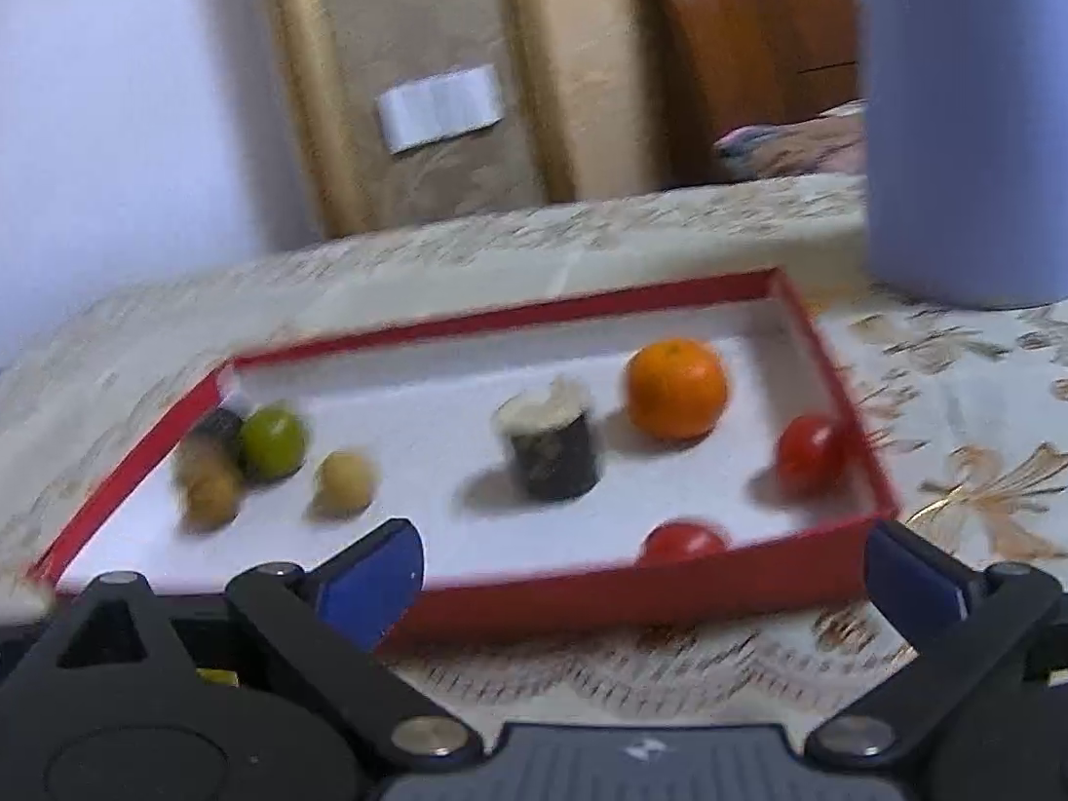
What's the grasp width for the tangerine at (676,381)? The tangerine at (676,381): about 4.0 cm.
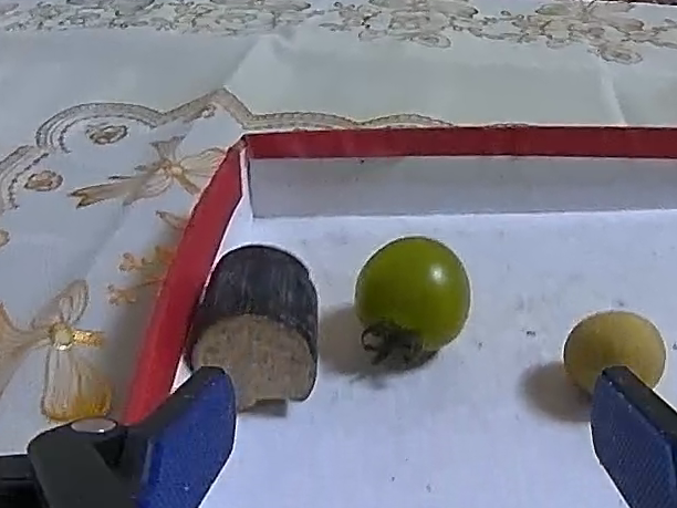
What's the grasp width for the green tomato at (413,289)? The green tomato at (413,289): about 3.4 cm.
